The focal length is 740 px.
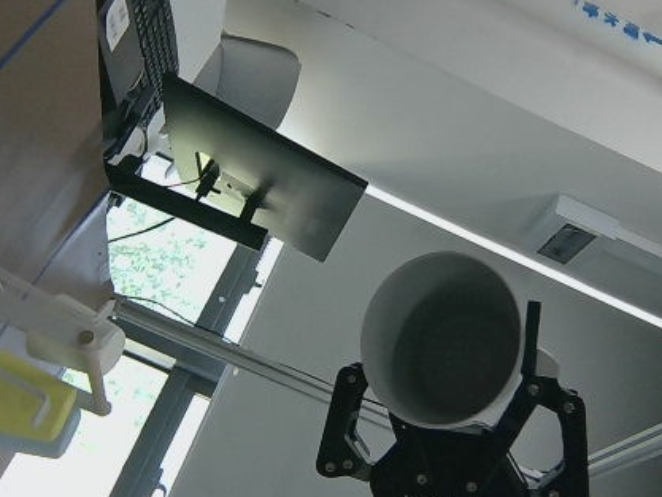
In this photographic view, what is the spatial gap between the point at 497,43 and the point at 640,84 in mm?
521

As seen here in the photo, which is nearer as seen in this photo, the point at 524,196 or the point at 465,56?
the point at 465,56

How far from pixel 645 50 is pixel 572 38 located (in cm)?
24.2

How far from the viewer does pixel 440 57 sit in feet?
7.757

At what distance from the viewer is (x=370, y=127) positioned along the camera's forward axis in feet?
8.867

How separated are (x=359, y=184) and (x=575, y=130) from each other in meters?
1.573

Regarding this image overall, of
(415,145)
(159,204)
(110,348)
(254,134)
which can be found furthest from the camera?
(415,145)

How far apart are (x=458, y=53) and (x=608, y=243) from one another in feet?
2.993

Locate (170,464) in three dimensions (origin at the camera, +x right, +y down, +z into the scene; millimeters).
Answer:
(-563, 761, 2653)

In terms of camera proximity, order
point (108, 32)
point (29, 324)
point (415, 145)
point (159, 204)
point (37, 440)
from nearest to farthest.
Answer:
point (29, 324) → point (37, 440) → point (108, 32) → point (159, 204) → point (415, 145)

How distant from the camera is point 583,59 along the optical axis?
2465 millimetres

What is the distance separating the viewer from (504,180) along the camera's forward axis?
2.662 metres

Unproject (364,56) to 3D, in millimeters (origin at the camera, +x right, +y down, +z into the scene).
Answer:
(110, -634, 2419)

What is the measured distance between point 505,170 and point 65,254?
1882mm

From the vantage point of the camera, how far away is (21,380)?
698mm

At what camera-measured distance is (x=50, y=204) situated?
0.910 m

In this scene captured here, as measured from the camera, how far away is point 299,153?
1010 millimetres

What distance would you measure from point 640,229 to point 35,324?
239.5 centimetres

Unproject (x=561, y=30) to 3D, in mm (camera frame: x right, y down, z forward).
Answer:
(785, -742, 2468)

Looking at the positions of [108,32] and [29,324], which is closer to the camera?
[29,324]

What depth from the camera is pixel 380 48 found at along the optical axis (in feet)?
7.765

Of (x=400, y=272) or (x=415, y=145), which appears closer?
(x=400, y=272)

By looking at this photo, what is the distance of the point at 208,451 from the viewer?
2.458 metres
